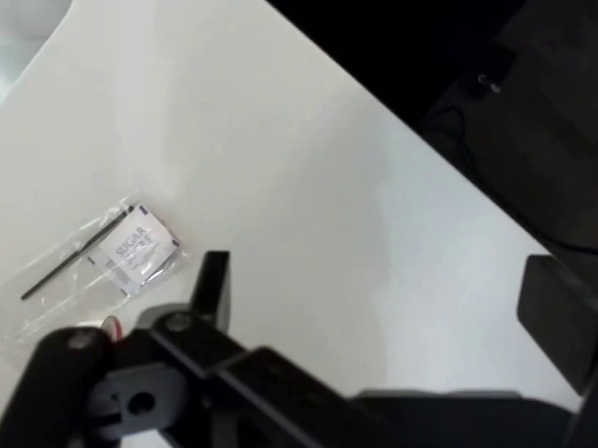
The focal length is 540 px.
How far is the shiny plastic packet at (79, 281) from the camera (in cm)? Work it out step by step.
Actual span ≈ 7.0 cm
Endpoints: (55, 245), (104, 318)
Span in the image = √((104 − 55)² + (318 − 245)²) = 88 px
Distance = focal length × actual span / span in the image = 540 × 7.0 / 88 = 43.0 cm
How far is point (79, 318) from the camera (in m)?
0.436
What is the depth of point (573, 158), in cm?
128.0
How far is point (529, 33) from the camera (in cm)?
124.5
